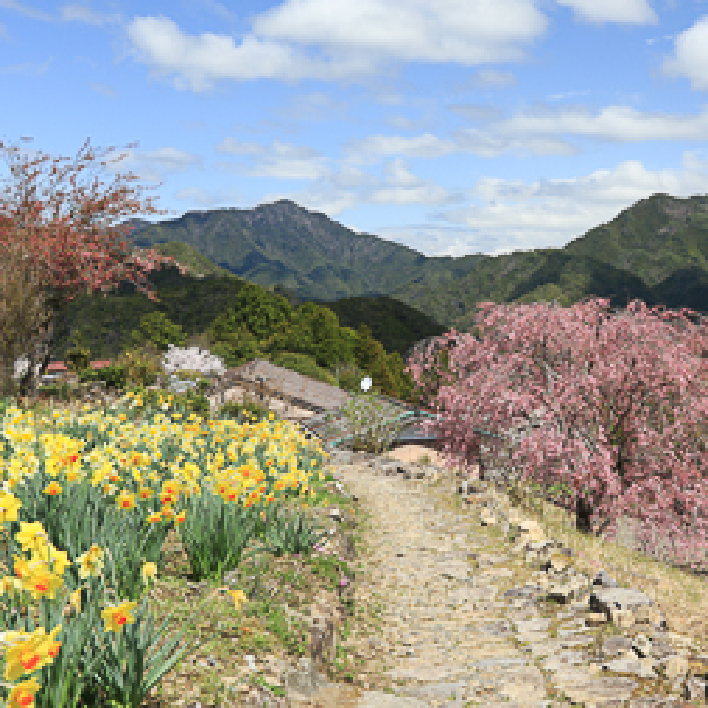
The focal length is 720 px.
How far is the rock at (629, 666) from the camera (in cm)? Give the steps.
Edges: (603, 665), (656, 673)
Real size ≈ 39.3 cm
Size in pixels = √((656 − 603)² + (673 − 665)²) = 54 px
Distance from the camera = focal length × real size ÷ size in pixels = 720 × 39.3 ÷ 54 = 524.0 cm
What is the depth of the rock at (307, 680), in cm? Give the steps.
Edges: (287, 694), (317, 664)
Real size ≈ 28.8 cm
Size in pixels = √((317 − 287)² + (694 − 664)²) = 42 px
Distance from the camera = focal length × real size ÷ size in pixels = 720 × 28.8 ÷ 42 = 493.7 cm
